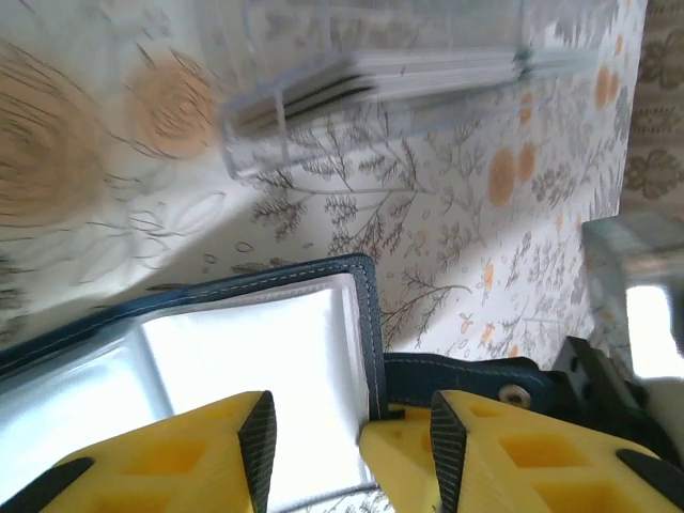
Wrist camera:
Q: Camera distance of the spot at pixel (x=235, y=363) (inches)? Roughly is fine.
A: Approx. 5 in
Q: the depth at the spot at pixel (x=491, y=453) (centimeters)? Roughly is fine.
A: Approx. 6 cm
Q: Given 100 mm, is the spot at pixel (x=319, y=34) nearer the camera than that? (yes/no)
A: No
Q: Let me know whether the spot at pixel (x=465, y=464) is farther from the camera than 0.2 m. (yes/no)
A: No
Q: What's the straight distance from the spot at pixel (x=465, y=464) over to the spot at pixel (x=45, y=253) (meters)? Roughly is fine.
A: Approx. 0.11 m
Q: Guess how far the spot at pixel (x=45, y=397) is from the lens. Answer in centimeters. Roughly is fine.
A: Approx. 10 cm
